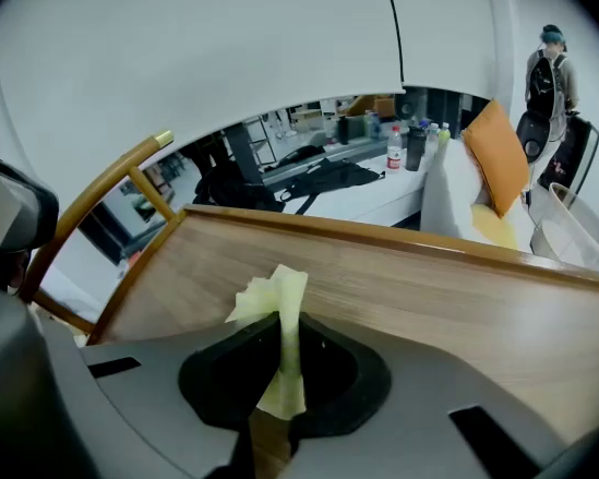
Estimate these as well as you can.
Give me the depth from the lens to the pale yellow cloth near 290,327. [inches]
3.8 inches
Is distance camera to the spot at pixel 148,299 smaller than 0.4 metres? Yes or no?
Yes
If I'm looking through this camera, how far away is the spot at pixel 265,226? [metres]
0.175 metres
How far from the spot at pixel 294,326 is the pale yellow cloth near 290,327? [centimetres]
0.2 centimetres
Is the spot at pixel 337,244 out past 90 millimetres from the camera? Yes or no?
Yes
